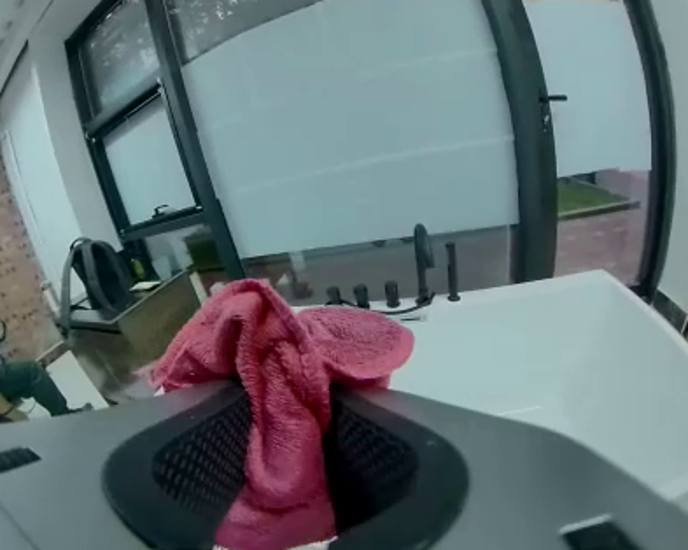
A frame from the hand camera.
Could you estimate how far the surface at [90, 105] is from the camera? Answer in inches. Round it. 43 inches.
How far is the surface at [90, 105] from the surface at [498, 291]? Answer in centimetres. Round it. It comes to 250 centimetres.
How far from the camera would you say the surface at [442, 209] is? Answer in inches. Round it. About 49 inches.
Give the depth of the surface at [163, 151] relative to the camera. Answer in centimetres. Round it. Maybe 121 centimetres.
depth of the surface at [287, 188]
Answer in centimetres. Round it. The depth is 127 centimetres.
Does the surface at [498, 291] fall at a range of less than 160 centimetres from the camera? Yes.
